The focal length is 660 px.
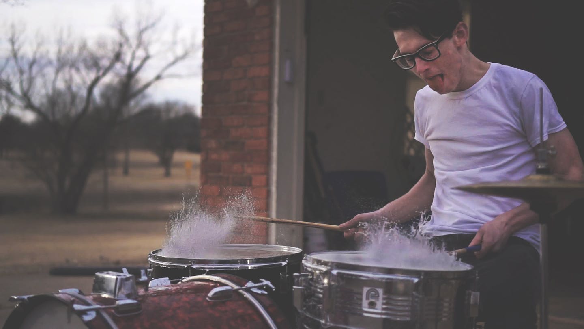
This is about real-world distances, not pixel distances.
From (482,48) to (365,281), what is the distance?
16.2ft

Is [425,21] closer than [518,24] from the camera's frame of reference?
Yes

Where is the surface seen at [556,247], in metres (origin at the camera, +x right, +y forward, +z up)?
(3.11, 7.77, -0.98)

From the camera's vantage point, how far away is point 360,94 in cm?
801

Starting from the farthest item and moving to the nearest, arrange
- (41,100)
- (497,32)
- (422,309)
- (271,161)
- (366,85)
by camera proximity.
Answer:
1. (41,100)
2. (366,85)
3. (497,32)
4. (271,161)
5. (422,309)

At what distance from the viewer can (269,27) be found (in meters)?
5.01

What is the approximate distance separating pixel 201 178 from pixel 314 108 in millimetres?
2495

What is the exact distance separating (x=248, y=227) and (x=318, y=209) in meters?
3.74

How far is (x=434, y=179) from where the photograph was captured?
2.61m

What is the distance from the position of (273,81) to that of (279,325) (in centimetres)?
319

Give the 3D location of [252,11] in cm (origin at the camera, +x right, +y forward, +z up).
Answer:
(-31, 512, 119)

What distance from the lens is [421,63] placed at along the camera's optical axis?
221 centimetres

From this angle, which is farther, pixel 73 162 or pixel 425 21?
pixel 73 162

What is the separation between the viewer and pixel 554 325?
4445mm

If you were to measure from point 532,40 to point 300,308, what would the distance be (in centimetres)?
562

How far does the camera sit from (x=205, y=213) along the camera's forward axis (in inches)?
101

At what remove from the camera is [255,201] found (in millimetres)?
5098

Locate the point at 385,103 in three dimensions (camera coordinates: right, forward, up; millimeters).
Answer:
(1171, 8258, 760)

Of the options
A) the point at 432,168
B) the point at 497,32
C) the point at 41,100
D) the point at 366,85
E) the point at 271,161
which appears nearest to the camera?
the point at 432,168

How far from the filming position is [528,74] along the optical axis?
88.0 inches

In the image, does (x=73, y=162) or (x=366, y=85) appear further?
(x=73, y=162)

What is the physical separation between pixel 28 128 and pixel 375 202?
40.0 feet

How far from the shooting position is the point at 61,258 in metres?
9.78
